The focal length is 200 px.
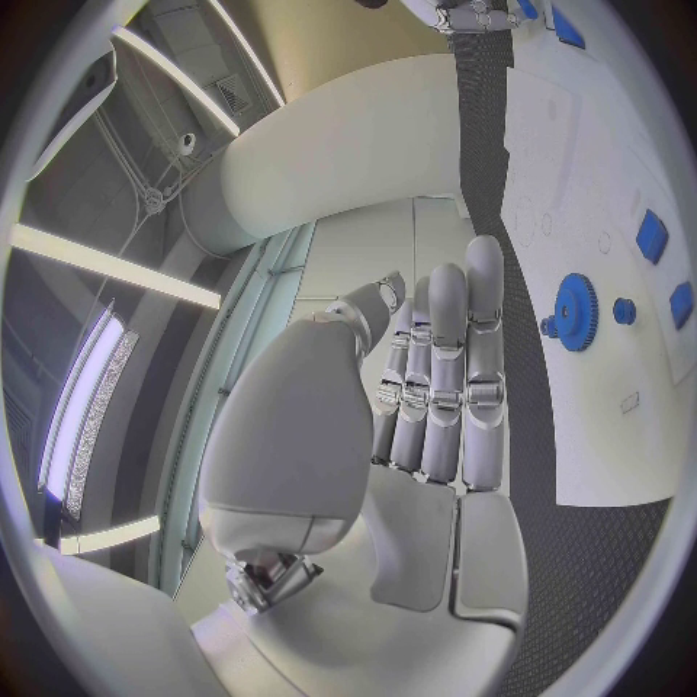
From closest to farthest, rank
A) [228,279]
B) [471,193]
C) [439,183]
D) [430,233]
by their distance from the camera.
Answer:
[471,193], [439,183], [430,233], [228,279]

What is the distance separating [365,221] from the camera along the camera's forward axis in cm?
148.8

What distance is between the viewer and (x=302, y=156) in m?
0.950

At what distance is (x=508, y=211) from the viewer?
0.250 metres

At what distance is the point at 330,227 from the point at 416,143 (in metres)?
1.004

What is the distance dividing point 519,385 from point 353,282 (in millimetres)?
1125

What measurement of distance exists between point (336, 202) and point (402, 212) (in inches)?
21.43

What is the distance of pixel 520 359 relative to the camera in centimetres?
26.2

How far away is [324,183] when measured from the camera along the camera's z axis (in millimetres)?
1078

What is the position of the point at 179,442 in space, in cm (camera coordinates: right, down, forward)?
(-128.0, 54.3, 107.7)

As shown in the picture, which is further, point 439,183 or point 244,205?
point 244,205

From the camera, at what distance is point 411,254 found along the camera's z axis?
118.8 centimetres

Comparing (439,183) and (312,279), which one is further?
(312,279)

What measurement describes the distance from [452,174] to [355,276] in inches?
31.31

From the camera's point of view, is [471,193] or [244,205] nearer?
[471,193]

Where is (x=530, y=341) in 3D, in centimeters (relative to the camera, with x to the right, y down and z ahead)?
(26.9, -1.1, 22.6)

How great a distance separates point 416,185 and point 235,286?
5.374ft

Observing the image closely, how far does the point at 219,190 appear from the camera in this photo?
113.3 cm

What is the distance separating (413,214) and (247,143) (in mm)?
1238

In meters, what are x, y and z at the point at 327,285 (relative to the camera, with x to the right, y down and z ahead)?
(-0.173, -0.369, 1.358)

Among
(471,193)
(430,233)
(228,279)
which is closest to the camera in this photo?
(471,193)

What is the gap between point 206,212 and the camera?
1246mm

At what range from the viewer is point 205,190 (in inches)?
44.42
